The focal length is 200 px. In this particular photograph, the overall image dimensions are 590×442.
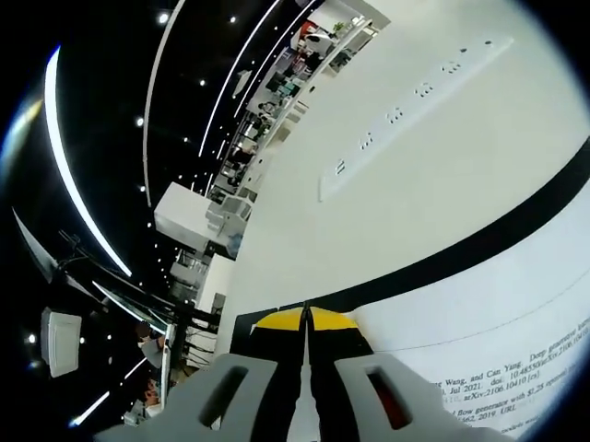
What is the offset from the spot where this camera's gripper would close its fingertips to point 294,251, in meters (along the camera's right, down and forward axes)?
(-0.013, -0.032, 0.091)

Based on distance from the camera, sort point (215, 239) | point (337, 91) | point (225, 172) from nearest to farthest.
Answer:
point (337, 91), point (215, 239), point (225, 172)

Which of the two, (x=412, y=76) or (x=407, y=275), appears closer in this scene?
(x=407, y=275)

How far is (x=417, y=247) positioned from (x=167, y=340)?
52.7 cm

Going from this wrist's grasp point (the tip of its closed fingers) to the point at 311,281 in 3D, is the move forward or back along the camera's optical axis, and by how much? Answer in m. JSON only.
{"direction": "forward", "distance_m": 0.036}

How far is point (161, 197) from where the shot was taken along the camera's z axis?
378.8 centimetres

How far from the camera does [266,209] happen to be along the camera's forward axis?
44.9 cm

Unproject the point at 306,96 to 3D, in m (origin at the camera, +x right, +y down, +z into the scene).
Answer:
(0.040, -1.348, 1.717)

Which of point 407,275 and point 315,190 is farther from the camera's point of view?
point 315,190

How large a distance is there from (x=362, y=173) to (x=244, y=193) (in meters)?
3.174

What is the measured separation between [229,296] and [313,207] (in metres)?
0.360

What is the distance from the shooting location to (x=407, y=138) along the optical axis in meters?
0.123

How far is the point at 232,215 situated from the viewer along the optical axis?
3333 millimetres

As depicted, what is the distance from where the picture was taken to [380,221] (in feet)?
0.395

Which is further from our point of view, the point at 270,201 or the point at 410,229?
the point at 270,201

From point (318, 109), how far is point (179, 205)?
4502 millimetres

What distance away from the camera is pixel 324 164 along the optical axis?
0.251m

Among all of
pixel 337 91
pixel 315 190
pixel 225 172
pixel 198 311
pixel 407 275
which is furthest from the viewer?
pixel 225 172

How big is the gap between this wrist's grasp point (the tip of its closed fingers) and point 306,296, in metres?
0.031

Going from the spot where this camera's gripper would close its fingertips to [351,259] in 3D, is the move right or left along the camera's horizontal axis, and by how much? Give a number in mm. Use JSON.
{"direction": "right", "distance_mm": 30}

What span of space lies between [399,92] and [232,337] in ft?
1.427

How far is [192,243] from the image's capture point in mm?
4128

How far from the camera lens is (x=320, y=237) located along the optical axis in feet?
0.593

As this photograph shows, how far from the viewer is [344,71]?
442 mm

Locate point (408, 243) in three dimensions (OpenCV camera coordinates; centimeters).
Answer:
(5.7, 1.0, 9.3)

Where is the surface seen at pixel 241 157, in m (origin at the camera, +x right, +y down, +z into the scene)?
(-1.608, -1.754, 4.702)

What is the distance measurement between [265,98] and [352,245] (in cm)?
574.0
